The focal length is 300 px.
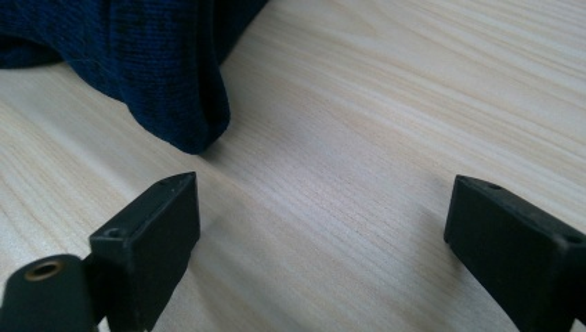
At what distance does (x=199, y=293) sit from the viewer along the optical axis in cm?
9.4

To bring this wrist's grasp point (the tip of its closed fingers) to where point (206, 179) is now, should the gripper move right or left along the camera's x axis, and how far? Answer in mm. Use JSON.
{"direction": "left", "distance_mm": 41}

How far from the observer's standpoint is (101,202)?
0.356 ft

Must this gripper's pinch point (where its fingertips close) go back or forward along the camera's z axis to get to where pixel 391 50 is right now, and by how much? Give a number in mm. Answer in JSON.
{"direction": "forward", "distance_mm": 33}

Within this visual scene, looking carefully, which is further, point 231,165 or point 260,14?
point 260,14

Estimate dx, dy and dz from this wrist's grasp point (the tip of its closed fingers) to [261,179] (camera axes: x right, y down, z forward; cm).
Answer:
(-2.0, -0.2, 0.1)

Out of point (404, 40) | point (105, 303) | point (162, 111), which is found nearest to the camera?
point (105, 303)

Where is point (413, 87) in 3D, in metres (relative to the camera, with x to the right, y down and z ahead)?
(0.054, -0.035, 0.134)

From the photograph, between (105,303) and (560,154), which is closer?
(105,303)

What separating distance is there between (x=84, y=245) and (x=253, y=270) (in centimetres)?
5.8

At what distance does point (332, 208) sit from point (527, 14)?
15.3 cm

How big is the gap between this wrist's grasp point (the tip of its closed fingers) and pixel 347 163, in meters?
0.015

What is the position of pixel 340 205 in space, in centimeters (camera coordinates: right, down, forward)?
(1.7, 1.4, 10.8)

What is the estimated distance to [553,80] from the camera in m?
0.136

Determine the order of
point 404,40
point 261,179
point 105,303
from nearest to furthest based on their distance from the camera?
point 105,303 < point 261,179 < point 404,40

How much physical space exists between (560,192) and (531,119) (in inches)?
1.32

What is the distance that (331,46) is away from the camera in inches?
5.77

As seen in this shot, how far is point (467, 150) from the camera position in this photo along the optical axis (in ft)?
0.389

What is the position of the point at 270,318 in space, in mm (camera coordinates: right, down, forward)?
(-7, 47, 91)

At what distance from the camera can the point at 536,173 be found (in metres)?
0.114

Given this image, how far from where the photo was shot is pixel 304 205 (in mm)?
108

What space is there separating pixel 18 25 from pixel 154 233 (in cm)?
13.5

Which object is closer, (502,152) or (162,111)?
(162,111)

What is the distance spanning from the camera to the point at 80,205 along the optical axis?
108 millimetres

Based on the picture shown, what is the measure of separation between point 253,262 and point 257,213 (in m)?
0.017

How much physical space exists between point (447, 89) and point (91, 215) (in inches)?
5.99

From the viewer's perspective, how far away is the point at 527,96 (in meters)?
0.131
